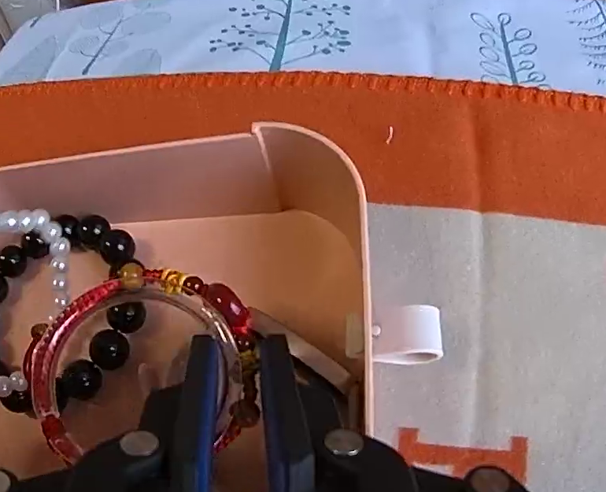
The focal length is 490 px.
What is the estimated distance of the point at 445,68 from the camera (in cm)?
23.1

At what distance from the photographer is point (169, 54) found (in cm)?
26.7

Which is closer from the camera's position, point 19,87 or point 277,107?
point 277,107

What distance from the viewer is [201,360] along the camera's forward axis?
0.344ft

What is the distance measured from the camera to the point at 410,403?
6.02 inches

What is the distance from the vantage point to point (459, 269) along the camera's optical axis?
0.174 m

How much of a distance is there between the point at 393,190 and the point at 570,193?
3.10 inches

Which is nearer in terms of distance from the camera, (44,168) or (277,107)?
(44,168)

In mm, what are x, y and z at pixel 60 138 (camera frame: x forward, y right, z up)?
(240, -135, 60)

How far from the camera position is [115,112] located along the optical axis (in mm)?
243

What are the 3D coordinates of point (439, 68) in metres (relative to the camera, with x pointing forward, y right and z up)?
(0.231, 0.073, 0.090)

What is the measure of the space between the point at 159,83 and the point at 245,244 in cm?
12.1

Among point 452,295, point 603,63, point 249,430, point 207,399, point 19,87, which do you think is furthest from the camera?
point 19,87

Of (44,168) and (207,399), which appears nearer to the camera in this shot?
(207,399)

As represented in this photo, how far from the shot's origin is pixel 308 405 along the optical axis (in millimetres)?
97

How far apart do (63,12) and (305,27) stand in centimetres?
21.7

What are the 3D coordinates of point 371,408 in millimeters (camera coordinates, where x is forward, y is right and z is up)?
(107, 17, -38)

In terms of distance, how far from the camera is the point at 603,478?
0.420 ft

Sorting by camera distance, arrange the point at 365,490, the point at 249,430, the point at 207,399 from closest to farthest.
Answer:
1. the point at 365,490
2. the point at 207,399
3. the point at 249,430

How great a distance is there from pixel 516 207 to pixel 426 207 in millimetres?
39

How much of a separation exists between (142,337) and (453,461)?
120 millimetres

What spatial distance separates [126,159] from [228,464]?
11.3cm

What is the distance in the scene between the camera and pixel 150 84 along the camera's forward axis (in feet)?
0.818
